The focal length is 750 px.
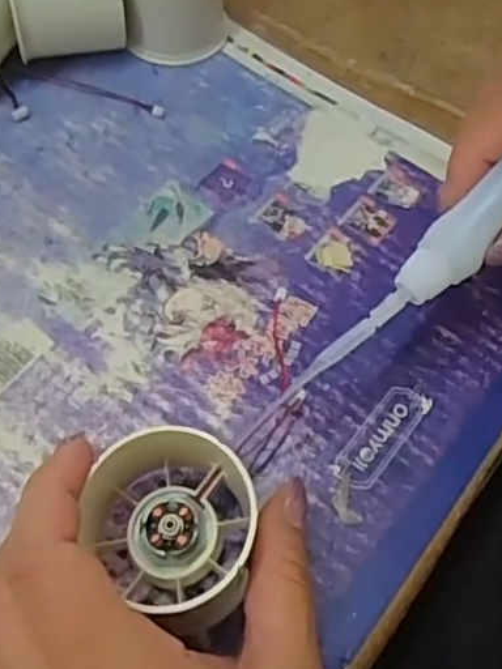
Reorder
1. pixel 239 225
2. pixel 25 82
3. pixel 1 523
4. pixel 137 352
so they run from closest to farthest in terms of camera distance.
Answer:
pixel 1 523 < pixel 137 352 < pixel 239 225 < pixel 25 82

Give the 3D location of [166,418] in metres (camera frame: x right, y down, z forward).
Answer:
(-0.031, 0.031, 0.287)

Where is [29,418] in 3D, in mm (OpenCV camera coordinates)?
(-82, 31, 288)

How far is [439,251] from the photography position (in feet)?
0.838

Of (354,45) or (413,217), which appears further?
(354,45)

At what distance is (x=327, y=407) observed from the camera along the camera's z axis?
29.0 cm

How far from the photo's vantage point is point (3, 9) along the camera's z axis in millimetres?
342

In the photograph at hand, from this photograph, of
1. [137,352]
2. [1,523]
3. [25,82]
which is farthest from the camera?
[25,82]

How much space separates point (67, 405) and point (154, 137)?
0.138 m

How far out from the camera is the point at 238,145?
354 mm

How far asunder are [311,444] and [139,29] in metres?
0.226

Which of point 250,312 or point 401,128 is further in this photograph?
point 401,128

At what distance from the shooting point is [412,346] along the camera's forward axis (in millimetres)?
303

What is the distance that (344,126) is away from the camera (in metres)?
0.366

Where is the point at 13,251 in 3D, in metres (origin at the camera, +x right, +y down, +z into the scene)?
(-0.099, -0.035, 0.322)

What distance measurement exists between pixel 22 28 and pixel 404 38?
0.644ft

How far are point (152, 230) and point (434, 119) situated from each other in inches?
6.00

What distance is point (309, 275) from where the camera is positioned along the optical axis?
319mm

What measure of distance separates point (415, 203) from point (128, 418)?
160 mm

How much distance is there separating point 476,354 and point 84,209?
180mm

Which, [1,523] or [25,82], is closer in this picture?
[1,523]

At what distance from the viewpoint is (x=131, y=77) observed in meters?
0.374

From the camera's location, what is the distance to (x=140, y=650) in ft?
0.618
